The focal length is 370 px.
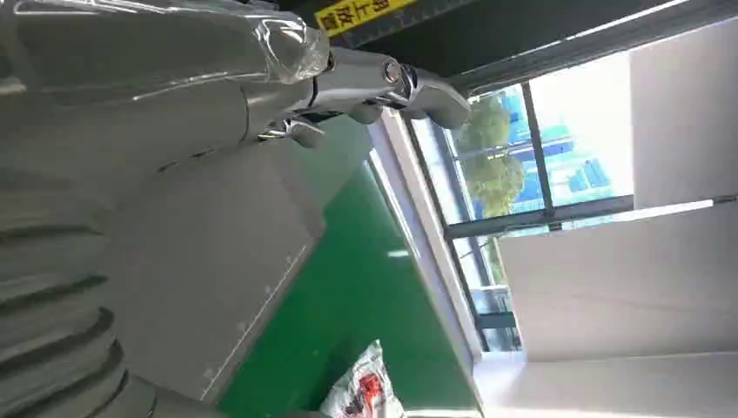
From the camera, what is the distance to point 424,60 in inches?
12.42
